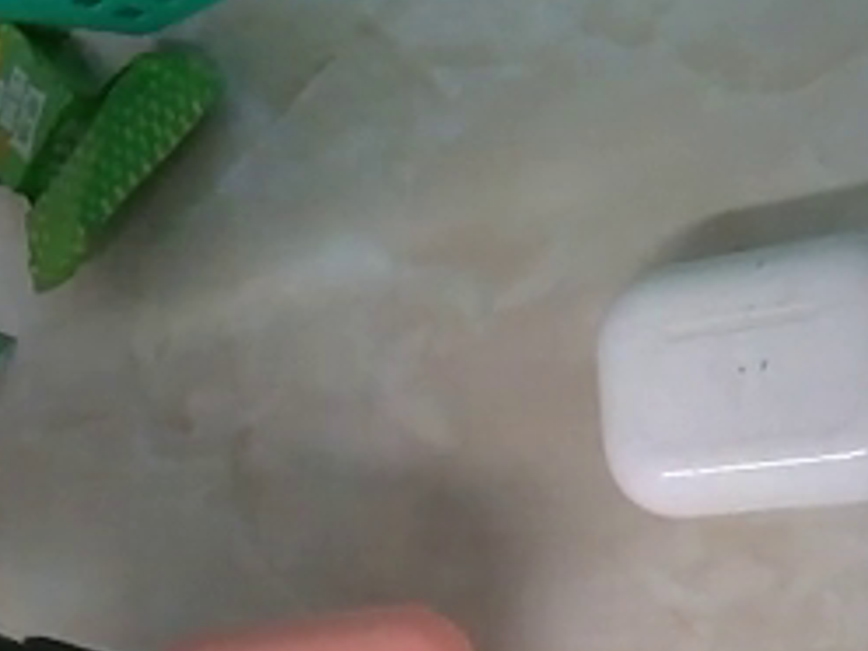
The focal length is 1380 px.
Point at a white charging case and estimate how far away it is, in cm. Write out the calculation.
Pixel: (775, 376)
Edges: (762, 249), (783, 510)
Apparent size = √((783 - 762)² + (510 - 249)²) = 262 px
True size ≈ 4.4 cm
Distance = focal length · true size / apparent size = 1380 · 4.4 / 262 = 23.2 cm
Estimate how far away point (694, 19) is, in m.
0.26
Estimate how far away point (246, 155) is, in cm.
31.9
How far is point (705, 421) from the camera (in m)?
0.23
